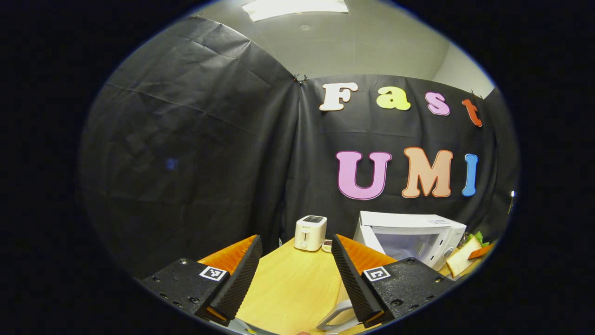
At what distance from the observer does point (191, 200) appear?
395 mm

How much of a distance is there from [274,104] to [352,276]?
878 millimetres

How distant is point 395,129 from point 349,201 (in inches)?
21.04

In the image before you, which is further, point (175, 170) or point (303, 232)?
point (303, 232)

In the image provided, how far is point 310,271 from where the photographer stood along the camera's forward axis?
1.325 feet

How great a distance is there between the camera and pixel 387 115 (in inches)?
27.90

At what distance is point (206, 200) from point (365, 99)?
1059mm

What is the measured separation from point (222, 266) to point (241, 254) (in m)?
0.025

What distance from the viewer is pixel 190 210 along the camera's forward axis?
386mm

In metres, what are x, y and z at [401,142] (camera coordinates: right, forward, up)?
(0.571, 0.654, 0.175)

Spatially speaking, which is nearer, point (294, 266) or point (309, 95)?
point (294, 266)

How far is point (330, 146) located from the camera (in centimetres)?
84.8

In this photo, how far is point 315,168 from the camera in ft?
2.860

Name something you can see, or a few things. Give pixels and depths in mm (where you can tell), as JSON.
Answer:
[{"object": "small dish", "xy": [327, 242], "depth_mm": 639}, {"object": "sandwich", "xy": [465, 260]}, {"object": "white toaster", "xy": [310, 233], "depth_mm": 558}, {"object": "microwave", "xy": [408, 237]}]

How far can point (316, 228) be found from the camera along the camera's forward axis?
22.08 inches

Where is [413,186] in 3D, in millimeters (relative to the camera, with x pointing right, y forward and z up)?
(602, 591, -93)

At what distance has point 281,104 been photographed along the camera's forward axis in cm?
84.1
